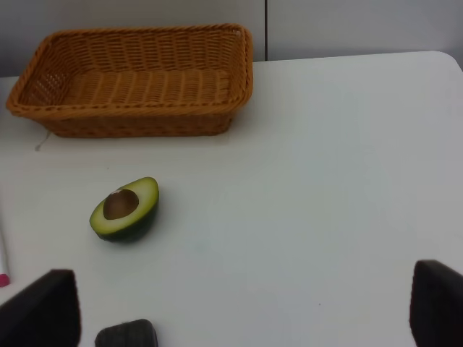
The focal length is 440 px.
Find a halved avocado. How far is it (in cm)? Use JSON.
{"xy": [123, 217], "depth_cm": 43.2}
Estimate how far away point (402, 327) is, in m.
0.383
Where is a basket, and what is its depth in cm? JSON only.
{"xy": [176, 81], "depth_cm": 64.2}
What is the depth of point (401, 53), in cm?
66.4
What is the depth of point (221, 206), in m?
0.482
